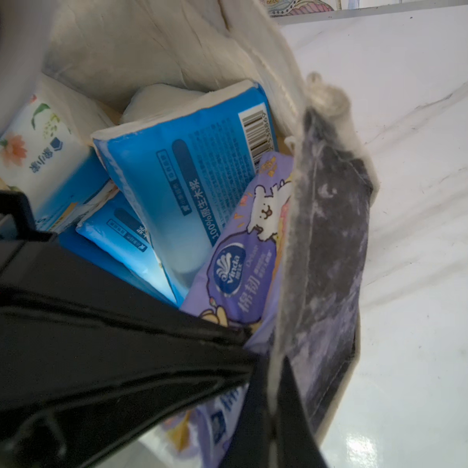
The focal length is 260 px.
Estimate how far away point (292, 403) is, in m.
0.072
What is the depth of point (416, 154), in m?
0.350
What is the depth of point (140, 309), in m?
0.074
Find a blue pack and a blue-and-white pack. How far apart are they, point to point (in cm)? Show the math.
Blue pack: pixel (114, 228), depth: about 20.0 cm
Blue-and-white pack: pixel (181, 160), depth: about 14.2 cm
Gap in the image plane: about 8.0 cm
Depth gap = 20.0 - 14.2 = 5.8 cm
Distance = sqrt(gap in the image plane^2 + depth gap^2) = sqrt(8.0^2 + 5.8^2) = 9.9 cm
